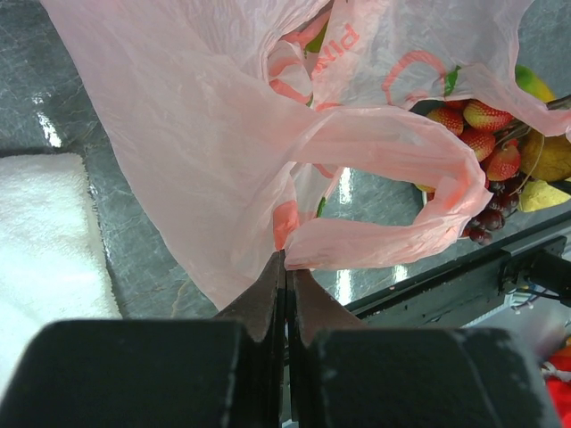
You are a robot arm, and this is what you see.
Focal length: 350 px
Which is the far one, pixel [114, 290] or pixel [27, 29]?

pixel [114, 290]

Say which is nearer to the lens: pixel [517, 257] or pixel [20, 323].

pixel [20, 323]

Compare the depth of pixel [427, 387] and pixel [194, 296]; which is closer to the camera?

pixel [427, 387]

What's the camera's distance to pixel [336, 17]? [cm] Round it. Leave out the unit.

27

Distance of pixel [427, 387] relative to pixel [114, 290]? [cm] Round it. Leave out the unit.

32

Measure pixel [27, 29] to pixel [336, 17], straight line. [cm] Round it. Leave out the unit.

21

